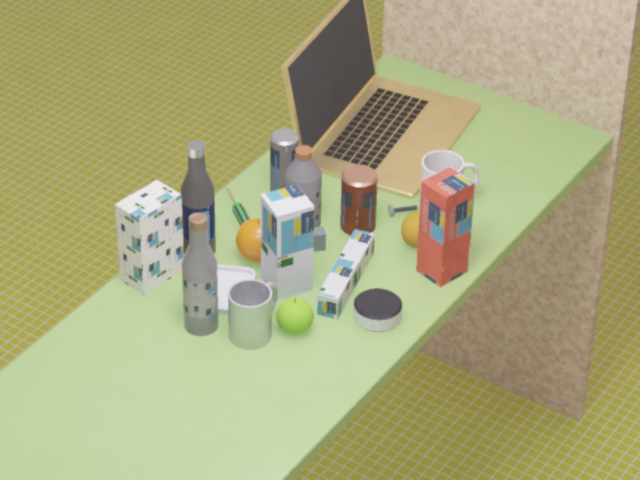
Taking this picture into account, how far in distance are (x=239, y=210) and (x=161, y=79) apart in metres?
1.856

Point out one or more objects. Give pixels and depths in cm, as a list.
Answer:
- mug [251,313]: 310.0 cm
- box [445,226]: 320.6 cm

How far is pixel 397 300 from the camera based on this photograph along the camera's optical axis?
320.5 cm

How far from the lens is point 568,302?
13.035ft

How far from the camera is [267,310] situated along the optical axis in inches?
122.68

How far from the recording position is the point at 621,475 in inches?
157.72

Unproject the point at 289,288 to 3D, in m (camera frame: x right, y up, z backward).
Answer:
(-0.053, -0.085, -3.250)

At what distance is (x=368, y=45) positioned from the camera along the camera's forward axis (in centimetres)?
375.7

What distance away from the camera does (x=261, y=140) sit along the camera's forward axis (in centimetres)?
498.5

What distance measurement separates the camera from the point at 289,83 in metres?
3.473

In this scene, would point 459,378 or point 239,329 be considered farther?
point 459,378

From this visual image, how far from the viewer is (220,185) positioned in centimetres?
482.1

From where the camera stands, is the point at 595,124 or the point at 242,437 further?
the point at 595,124

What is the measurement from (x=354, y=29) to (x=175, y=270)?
27.39 inches

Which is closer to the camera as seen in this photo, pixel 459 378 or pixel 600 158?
pixel 600 158

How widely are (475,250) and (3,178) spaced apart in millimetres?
1837

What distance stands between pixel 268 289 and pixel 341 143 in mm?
566

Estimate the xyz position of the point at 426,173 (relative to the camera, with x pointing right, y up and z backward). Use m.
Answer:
(0.195, 0.122, -3.392)
